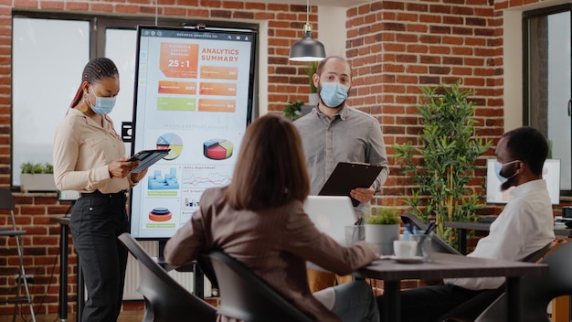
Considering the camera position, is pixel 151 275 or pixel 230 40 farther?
pixel 230 40

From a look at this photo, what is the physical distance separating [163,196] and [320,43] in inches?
105

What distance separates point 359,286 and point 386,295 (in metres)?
0.28

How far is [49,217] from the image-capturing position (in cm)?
728

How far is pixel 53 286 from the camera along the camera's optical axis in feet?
24.1

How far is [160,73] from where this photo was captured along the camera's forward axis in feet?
15.0

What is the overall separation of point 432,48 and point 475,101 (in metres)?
0.58

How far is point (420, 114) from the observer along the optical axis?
6.90m

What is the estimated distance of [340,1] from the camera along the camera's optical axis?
275 inches

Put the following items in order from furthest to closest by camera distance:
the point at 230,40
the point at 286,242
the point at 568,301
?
the point at 568,301, the point at 230,40, the point at 286,242

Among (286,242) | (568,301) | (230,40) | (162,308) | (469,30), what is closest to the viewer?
(286,242)

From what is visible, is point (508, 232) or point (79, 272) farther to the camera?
point (79, 272)

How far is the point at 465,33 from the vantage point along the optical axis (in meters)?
7.19

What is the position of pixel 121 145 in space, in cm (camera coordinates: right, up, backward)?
(-81, 7, -426)

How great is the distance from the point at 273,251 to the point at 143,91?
2.18 metres

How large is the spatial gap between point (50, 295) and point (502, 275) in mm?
5364

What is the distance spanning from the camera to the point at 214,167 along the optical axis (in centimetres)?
464

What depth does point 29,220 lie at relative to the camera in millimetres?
7250

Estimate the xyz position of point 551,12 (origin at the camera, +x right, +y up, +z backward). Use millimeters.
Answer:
(2170, 1214, -7129)

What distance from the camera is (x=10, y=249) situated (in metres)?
7.19

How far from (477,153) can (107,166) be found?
3671 mm

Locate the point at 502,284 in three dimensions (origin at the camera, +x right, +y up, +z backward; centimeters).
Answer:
(82, -47, -333)

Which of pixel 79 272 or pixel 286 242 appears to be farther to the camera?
pixel 79 272
